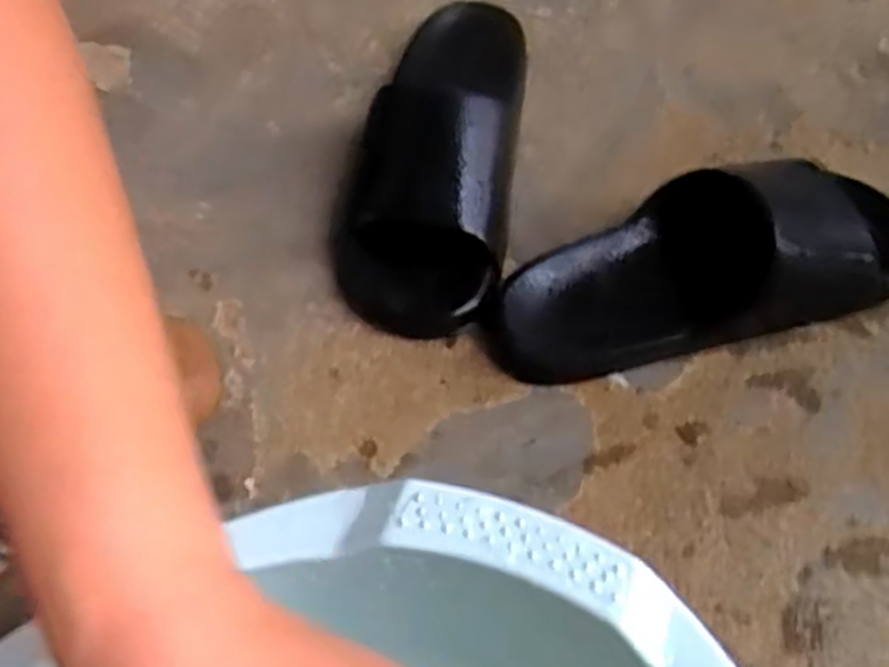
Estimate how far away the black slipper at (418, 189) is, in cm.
57.8
